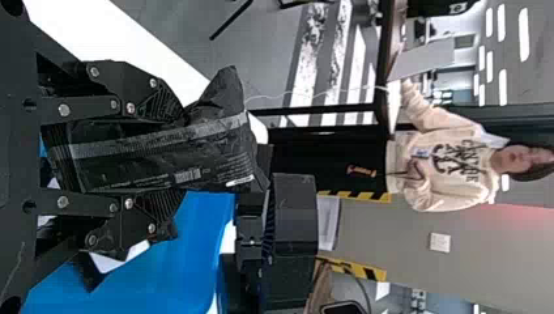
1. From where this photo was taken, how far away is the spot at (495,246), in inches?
73.5 in
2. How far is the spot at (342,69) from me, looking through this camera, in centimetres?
365.6 cm
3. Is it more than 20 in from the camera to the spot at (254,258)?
no
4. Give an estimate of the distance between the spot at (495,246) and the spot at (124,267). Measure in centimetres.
226.0 cm
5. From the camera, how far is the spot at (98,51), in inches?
15.1 in
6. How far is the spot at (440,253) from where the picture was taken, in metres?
2.006 m
